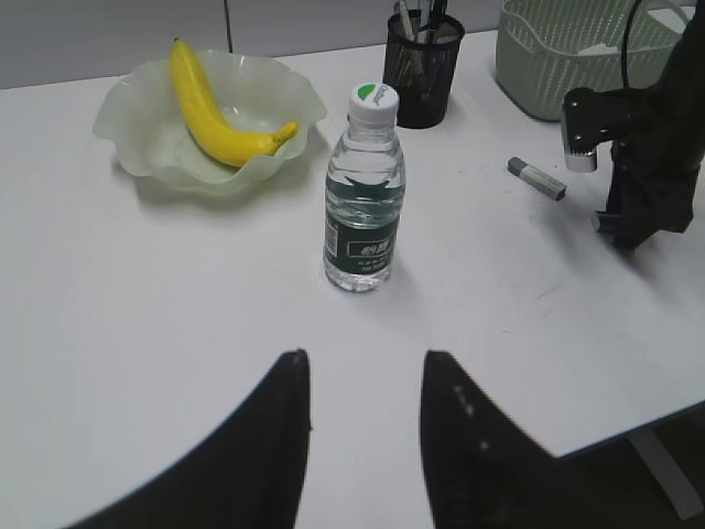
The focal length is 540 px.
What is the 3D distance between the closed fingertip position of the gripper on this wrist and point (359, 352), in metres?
0.294

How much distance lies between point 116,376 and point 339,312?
16.8cm

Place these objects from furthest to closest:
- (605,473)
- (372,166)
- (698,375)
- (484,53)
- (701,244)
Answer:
1. (605,473)
2. (484,53)
3. (701,244)
4. (698,375)
5. (372,166)

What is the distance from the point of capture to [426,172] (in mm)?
563

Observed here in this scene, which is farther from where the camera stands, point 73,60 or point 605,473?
point 605,473

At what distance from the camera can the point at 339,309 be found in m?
0.436

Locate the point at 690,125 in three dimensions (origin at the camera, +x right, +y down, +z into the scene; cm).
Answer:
(23.5, -8.3, 38.1)

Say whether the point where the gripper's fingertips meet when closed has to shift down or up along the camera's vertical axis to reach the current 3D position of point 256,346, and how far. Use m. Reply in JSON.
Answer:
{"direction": "down", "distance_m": 0.046}

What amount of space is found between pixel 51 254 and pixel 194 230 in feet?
0.381

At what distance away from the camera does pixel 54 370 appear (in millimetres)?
385

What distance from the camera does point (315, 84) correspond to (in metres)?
0.670

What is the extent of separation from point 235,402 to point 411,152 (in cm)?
32.8

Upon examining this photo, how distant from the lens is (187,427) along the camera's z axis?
36.3 cm

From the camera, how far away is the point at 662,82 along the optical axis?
388 mm

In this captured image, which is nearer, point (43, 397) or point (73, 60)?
point (43, 397)

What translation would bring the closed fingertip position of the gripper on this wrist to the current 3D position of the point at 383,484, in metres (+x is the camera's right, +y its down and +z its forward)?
(0.017, 0.121, 0.225)

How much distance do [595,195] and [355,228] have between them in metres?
0.292

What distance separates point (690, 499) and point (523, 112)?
903mm

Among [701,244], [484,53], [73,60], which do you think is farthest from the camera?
[484,53]

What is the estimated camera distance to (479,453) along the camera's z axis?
0.078 metres

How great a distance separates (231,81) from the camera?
600 millimetres

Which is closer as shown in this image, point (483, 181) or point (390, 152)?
point (390, 152)

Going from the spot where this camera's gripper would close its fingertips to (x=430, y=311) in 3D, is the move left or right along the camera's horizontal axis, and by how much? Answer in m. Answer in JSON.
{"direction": "right", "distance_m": 0.060}

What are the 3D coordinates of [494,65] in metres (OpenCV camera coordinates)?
(0.188, -0.238, 0.727)

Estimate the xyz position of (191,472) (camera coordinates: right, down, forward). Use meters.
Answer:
(-0.022, 0.031, 0.073)

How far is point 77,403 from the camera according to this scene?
14.56 inches

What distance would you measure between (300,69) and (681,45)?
445 millimetres
